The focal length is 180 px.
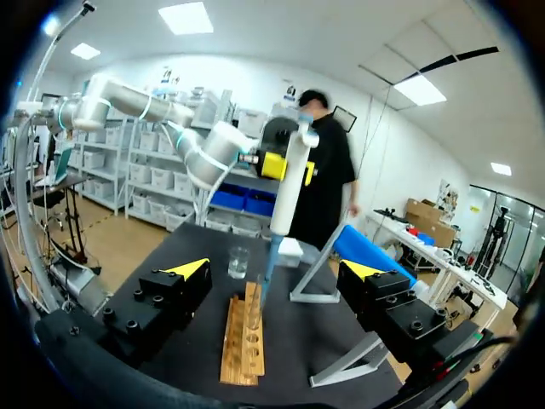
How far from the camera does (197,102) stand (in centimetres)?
164.7

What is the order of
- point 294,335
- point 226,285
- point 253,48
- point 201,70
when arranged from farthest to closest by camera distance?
point 201,70 → point 253,48 → point 226,285 → point 294,335

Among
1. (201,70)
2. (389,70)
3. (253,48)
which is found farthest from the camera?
(201,70)

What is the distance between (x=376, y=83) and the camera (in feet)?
6.10

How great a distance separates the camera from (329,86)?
2225 mm

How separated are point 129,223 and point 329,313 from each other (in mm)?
2494

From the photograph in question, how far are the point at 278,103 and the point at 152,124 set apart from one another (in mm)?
1860

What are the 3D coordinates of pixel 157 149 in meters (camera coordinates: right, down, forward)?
(-1.478, -0.621, 1.831)

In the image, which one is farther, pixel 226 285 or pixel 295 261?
pixel 295 261

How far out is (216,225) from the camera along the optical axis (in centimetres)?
197.2

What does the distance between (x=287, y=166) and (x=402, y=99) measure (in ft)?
9.91

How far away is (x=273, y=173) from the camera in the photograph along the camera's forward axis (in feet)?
0.68

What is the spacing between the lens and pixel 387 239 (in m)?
2.81

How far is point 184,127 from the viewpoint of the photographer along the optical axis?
0.60m

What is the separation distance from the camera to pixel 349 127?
1.69 metres

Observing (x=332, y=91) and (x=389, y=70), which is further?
(x=332, y=91)

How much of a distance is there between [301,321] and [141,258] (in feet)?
5.55

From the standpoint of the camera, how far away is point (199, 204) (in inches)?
75.00

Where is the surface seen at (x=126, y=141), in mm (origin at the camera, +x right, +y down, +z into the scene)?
(-2170, -844, 1822)

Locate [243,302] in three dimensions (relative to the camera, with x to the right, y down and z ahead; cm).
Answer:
(-8.5, 26.6, 40.1)

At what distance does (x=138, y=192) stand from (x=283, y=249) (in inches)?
98.79

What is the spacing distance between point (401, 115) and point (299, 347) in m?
3.57

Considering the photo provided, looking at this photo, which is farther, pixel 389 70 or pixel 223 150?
pixel 389 70
